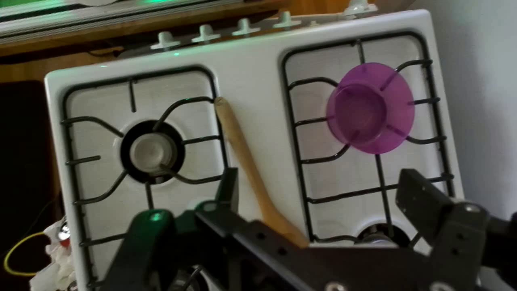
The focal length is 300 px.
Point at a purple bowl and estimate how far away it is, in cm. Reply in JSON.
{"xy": [360, 117], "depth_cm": 44.5}
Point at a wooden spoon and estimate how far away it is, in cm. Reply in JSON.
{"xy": [250, 167], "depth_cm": 43.6}
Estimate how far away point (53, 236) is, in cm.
66.2
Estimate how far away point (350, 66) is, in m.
0.462
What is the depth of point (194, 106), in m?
0.466
